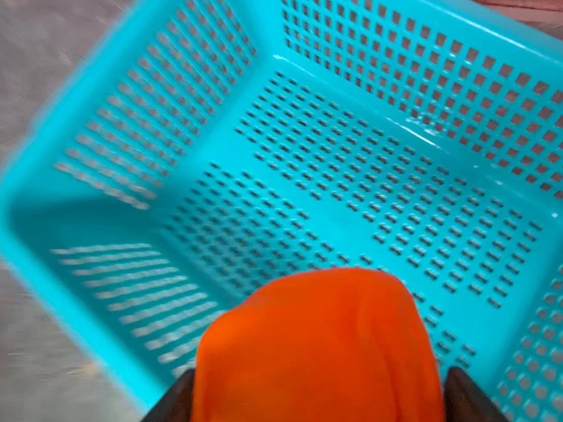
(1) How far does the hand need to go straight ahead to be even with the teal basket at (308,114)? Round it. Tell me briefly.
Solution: 10 in in the pointing direction.
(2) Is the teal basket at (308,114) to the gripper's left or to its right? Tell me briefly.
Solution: I'd say left.
